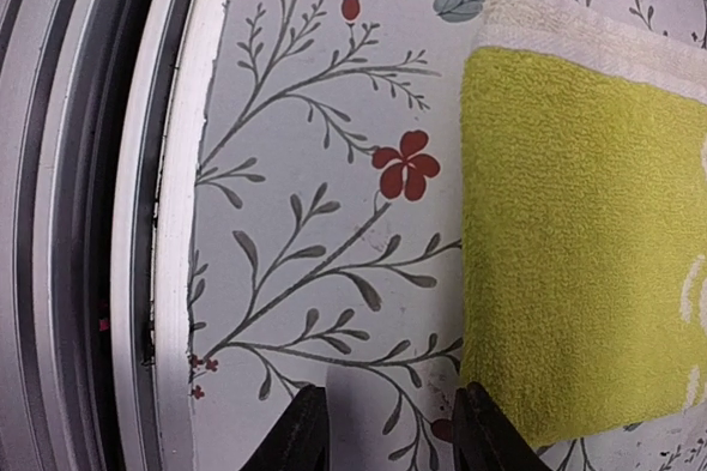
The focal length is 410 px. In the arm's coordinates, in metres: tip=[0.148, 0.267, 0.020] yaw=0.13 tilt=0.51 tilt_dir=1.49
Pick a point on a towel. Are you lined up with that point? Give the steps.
Towel: at (614, 138)
Spot straight below the gripper: (385, 381)
Offset right in the picture ≈ 0.067 m
Offset up in the picture ≈ 0.067 m
Picture right, in the arm's axes = (cos(yaw), sin(yaw)) = (cos(0.13), sin(0.13)) = (0.992, 0.130)
Picture up, in the arm's axes = (-sin(yaw), cos(yaw)) = (-0.130, 0.992)
Move = offset right × picture right + offset up × picture up = 0.067 × (0.992, 0.130) + 0.067 × (-0.130, 0.992) = (0.058, 0.075) m
Target = tip + move = (0.148, 0.267) + (0.058, 0.075) = (0.206, 0.342) m
Distance to move = √(0.058² + 0.075²) = 0.095 m
Lined up (within 0.02 m)? 0.095 ≥ 0.02, so no
